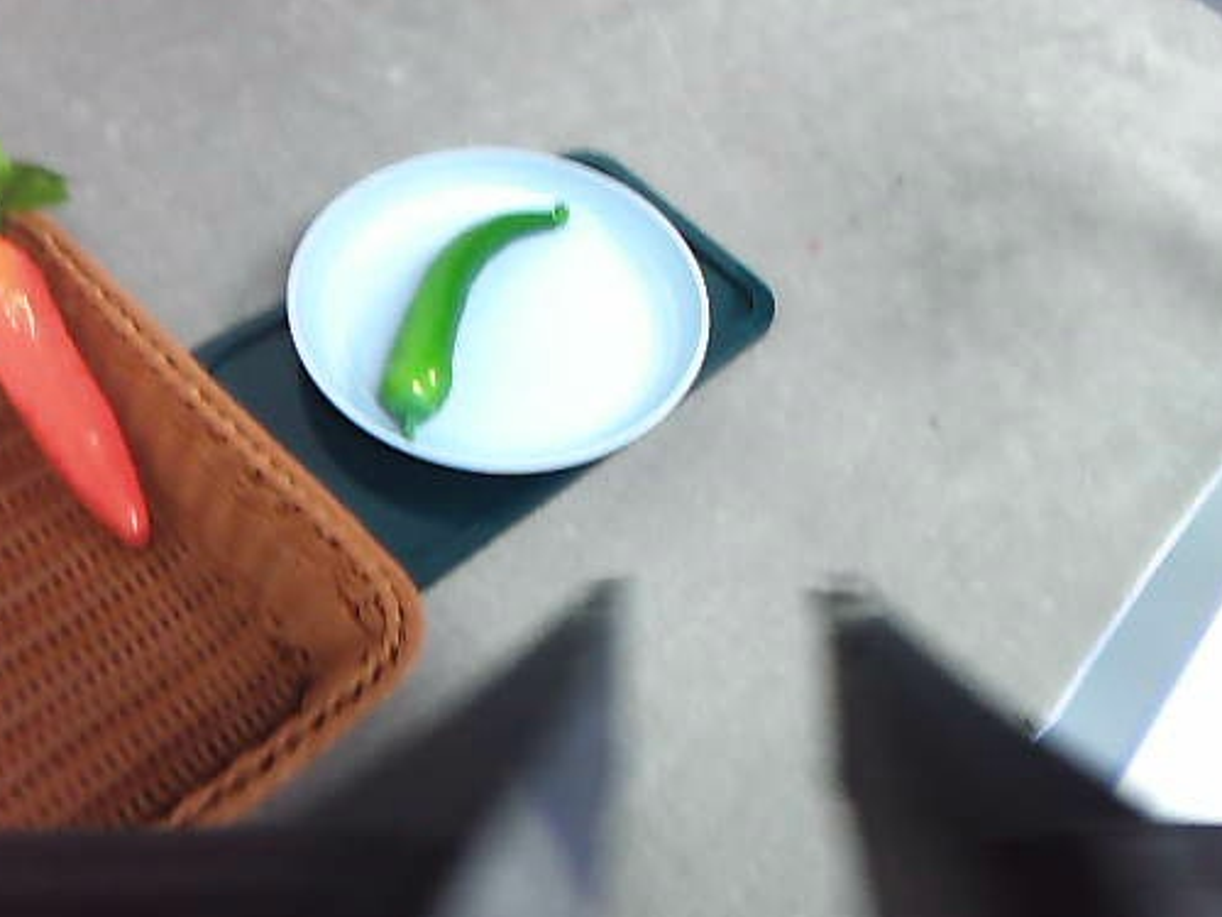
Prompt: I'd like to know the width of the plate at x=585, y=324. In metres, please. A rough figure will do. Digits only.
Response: 0.21

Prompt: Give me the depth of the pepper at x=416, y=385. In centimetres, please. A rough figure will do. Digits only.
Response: 51

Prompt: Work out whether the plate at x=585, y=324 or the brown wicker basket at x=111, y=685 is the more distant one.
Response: plate

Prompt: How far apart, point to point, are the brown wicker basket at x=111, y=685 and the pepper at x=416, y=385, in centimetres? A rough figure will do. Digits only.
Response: 17

